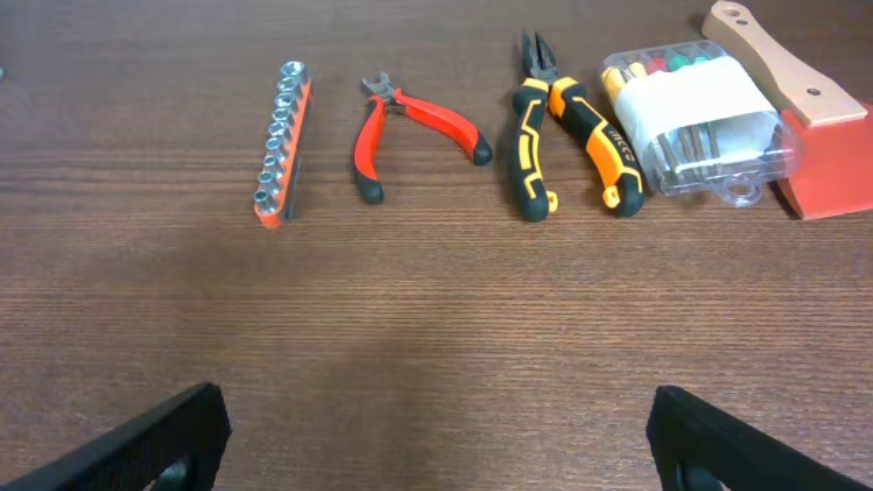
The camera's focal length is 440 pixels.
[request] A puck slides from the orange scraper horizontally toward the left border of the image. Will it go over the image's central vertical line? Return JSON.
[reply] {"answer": "yes"}
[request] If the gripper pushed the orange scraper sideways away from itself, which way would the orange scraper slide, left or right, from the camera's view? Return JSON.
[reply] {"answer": "right"}
